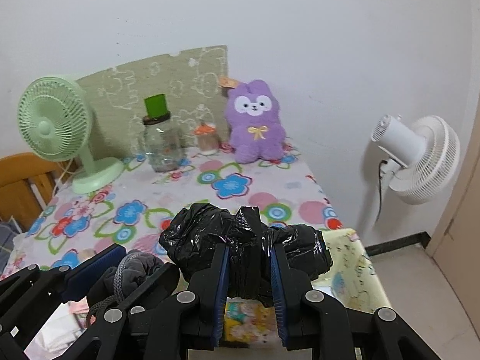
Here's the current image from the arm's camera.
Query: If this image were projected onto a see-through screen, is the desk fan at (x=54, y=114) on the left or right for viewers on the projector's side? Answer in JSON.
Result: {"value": "left"}
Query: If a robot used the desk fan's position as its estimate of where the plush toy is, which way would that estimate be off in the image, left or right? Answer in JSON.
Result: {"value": "left"}
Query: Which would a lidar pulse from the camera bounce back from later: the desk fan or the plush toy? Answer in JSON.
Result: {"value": "the plush toy"}
